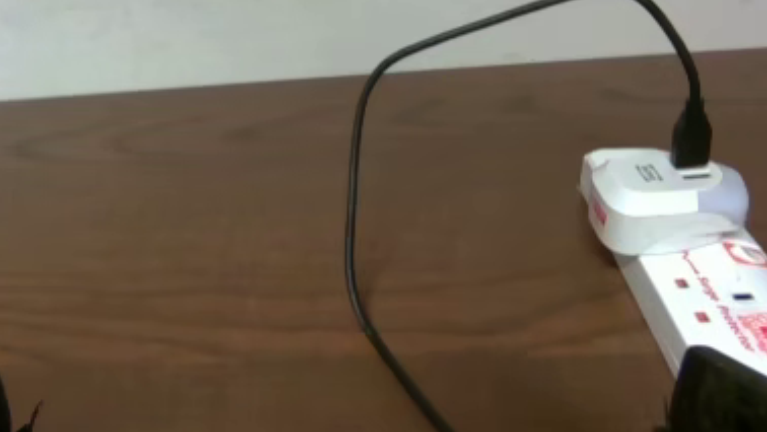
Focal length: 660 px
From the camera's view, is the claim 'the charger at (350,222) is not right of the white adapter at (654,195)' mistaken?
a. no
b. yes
a
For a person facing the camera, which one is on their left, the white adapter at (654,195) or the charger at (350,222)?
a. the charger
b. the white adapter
b
